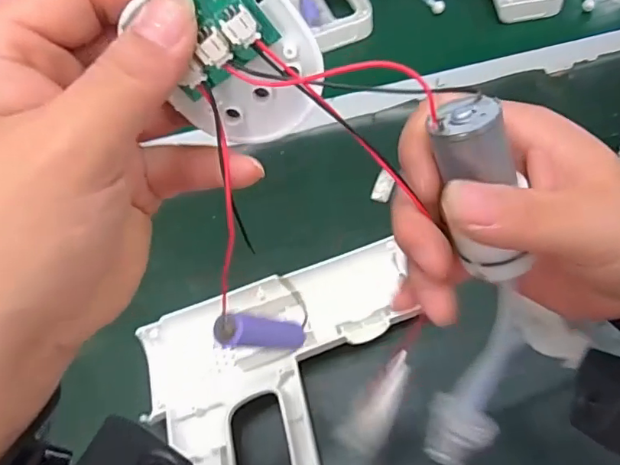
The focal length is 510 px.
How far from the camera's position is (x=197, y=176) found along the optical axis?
174mm

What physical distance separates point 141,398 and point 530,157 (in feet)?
1.084

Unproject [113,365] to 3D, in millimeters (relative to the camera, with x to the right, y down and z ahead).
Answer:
(-135, 91, 399)

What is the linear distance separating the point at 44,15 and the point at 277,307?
0.288 meters

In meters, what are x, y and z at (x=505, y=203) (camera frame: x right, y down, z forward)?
(0.056, -0.009, 0.139)

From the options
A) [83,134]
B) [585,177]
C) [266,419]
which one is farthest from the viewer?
[266,419]

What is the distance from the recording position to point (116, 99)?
131mm

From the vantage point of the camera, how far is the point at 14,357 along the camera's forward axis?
0.148 meters

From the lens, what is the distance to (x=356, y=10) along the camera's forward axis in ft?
1.930

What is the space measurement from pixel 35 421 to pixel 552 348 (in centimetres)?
20.4

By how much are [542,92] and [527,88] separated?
17mm

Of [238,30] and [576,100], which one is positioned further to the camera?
[576,100]

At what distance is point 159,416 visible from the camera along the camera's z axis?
0.366 m

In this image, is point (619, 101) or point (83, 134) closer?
point (83, 134)

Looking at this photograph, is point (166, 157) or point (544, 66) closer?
point (166, 157)

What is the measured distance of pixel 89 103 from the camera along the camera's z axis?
0.129 m

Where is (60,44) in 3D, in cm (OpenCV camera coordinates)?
(-6.6, -5.1, 14.4)

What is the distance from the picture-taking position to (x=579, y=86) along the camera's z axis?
19.35 inches

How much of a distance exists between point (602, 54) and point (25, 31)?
548mm

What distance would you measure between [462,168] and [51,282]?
0.113m

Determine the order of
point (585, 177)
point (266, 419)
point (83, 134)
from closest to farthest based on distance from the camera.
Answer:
point (83, 134)
point (585, 177)
point (266, 419)

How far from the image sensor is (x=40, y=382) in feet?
0.551

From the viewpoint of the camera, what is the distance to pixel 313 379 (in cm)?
37.8
